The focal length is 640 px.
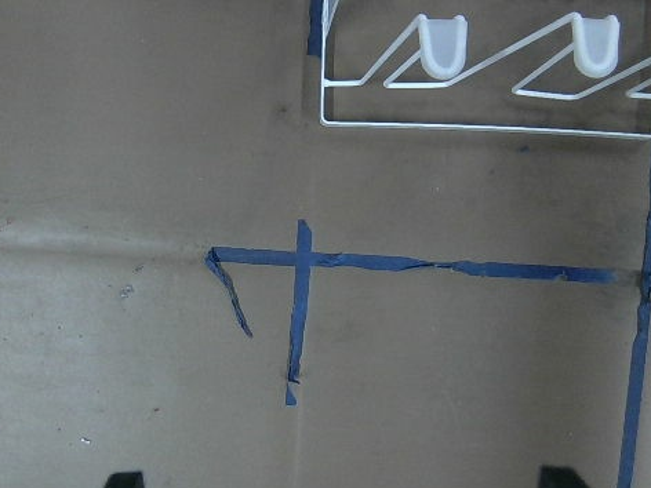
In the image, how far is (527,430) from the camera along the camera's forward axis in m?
0.456

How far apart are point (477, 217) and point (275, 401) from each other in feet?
0.616

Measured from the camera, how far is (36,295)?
16.58 inches

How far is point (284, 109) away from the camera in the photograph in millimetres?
428

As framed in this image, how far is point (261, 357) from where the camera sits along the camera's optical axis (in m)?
0.437

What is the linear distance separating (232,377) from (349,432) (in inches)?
3.55

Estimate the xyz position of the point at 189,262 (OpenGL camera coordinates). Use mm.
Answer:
(-92, -13, -429)

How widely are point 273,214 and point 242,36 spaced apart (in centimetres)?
11.9

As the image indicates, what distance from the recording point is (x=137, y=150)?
0.421m

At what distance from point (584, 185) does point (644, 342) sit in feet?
0.389

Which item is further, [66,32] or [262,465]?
[262,465]

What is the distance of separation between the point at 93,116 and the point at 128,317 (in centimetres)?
13.6

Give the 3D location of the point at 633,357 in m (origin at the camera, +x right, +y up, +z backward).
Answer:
(0.215, -0.080, -0.459)

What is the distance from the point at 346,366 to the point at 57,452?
20.8 cm

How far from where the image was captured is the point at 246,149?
427 millimetres

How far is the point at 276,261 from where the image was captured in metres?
0.434

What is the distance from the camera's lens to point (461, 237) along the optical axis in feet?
1.454

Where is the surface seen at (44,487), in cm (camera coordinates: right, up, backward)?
(-19.3, -16.8, -43.0)

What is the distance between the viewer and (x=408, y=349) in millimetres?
445
